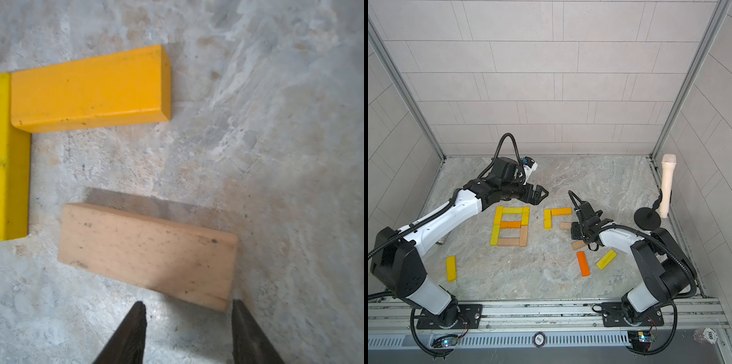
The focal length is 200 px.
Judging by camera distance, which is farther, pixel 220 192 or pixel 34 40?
pixel 34 40

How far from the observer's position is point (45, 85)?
0.116 meters

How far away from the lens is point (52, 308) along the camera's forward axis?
126 millimetres

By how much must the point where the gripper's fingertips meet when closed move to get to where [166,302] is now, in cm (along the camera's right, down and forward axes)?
(-1.1, 0.5, 1.5)

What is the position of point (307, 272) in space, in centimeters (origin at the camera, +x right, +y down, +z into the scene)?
(5.9, 4.0, 9.2)

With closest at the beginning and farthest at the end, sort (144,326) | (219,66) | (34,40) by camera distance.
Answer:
(144,326) → (219,66) → (34,40)

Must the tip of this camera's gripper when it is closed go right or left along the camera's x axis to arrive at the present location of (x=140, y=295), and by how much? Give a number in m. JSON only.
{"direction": "left", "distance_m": 0.025}

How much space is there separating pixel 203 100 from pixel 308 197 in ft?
0.224

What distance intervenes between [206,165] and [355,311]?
0.300 ft

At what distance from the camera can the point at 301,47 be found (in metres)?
0.099

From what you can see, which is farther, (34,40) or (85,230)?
(34,40)

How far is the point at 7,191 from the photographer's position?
0.396 feet

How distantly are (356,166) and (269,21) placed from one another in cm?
7.7

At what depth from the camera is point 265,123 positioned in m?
0.101

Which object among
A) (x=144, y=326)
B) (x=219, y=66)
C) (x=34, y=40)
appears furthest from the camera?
(x=34, y=40)

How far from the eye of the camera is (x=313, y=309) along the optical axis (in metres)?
0.091

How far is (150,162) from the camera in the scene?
0.375ft

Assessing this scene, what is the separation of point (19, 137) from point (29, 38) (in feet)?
0.217

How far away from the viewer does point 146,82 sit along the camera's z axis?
0.100m

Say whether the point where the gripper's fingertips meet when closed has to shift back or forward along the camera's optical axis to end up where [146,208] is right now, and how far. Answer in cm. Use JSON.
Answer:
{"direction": "forward", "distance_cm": 2.1}

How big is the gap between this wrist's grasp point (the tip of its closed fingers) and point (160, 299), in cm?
2.1

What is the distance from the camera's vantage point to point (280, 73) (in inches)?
3.98

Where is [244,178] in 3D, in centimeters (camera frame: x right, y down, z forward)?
(3.1, -0.1, 10.2)

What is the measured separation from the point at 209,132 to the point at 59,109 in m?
0.081

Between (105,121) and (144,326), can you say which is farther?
(105,121)

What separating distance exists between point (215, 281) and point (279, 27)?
4.59 inches

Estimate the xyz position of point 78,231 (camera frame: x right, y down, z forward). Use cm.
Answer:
(-5.3, 2.4, 10.5)
